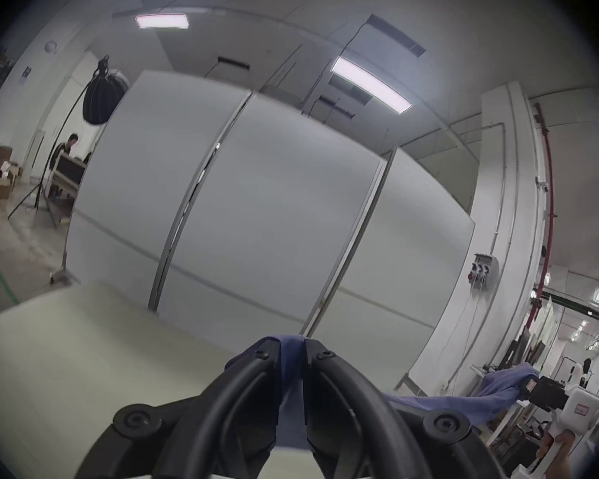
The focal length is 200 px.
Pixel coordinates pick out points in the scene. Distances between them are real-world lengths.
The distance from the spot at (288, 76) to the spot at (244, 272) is 6.40 m.
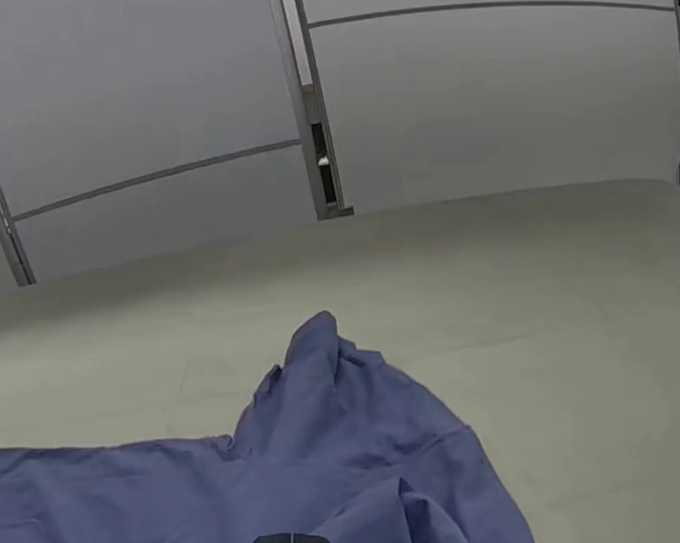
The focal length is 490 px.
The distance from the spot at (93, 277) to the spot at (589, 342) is 0.92 m.
